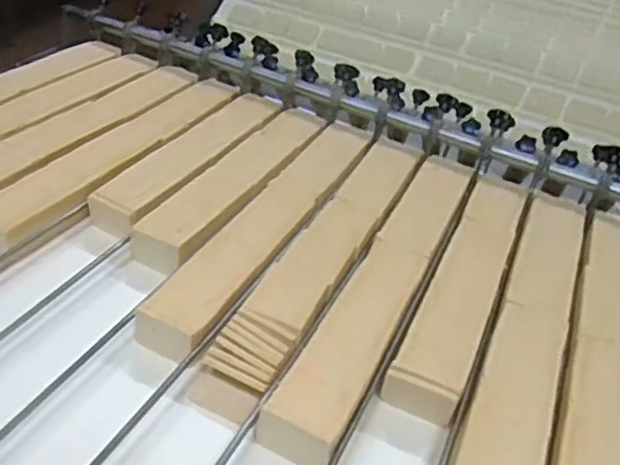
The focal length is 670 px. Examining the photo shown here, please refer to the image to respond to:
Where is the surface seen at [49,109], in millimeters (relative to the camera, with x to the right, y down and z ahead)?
(-436, -207, 1091)

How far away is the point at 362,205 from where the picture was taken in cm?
98.0

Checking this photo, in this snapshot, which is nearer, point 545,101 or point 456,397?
point 456,397

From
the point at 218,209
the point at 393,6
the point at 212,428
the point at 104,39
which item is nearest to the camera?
the point at 212,428

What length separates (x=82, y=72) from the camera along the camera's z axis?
1.190 metres

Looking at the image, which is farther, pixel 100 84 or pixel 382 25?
pixel 382 25

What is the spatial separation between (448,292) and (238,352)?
0.270m

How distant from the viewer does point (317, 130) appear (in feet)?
3.764

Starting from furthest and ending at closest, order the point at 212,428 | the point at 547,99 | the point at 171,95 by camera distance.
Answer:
the point at 547,99
the point at 171,95
the point at 212,428

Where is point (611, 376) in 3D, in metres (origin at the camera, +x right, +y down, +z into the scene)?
(0.329, 0.158, 0.767)

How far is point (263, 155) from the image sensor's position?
104.0cm

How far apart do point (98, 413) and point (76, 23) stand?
905mm

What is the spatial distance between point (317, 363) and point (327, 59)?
109.9 cm

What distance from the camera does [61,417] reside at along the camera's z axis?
69.4 cm

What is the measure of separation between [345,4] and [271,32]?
20.3 centimetres

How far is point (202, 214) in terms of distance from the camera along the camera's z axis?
92.2 cm

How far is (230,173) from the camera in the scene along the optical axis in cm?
98.7

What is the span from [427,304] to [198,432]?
311 millimetres

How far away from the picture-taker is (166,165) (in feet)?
3.229

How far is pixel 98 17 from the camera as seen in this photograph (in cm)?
128.5

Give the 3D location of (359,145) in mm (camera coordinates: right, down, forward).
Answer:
(81, -145, 1129)

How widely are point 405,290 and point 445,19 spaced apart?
1054 mm

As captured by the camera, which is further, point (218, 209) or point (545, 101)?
point (545, 101)
